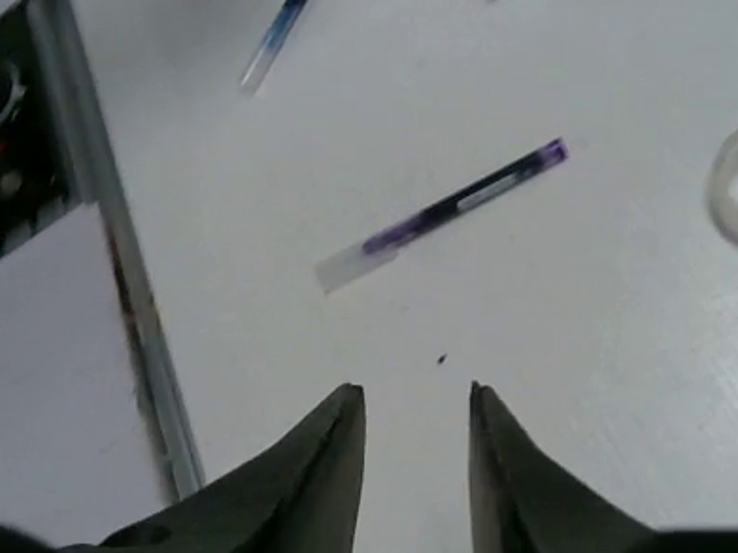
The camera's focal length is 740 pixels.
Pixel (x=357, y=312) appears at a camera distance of 381 mm.
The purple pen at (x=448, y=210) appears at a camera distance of 371 mm.
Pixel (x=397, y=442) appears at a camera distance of 344 mm.
